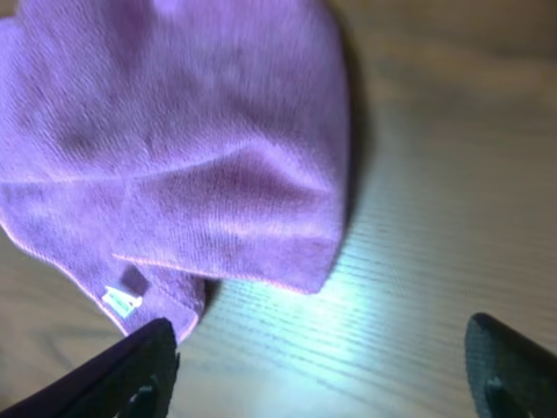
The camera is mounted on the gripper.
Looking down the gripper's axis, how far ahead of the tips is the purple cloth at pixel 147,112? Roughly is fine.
about 10 cm
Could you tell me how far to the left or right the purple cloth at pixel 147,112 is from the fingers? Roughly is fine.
left by 8 cm
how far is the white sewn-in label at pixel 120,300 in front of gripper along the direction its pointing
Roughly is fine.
about 12 cm
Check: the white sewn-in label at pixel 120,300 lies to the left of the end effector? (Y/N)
Y
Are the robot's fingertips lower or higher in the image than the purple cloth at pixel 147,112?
lower
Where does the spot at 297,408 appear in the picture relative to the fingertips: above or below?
below
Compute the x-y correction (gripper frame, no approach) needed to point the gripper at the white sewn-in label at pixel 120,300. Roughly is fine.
left by 12 cm, down by 8 cm
